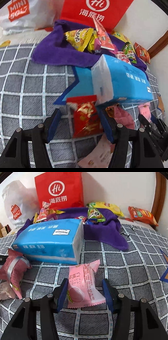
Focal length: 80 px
What's nearer the camera in this picture, the red snack packet seen at [86, 116] or the purple towel seen at [58, 54]? Answer: The red snack packet, I think.
What margin of depth does the spot at [82, 50] have over the dark pink packet seen at [121, 116]? Answer: By about 7.6 cm.
how far away is the blue tissue pack seen at [120, 82] from the camera in this shot Answer: About 11.4 cm from the camera.
depth check: the spot at [110, 30] vs the spot at [54, 88], which is farther Answer: It would be the spot at [110, 30].
Please determine how far apart the dark pink packet seen at [121, 116] and the blue tissue pack seen at [120, 82] are. Answer: Around 5.1 cm.
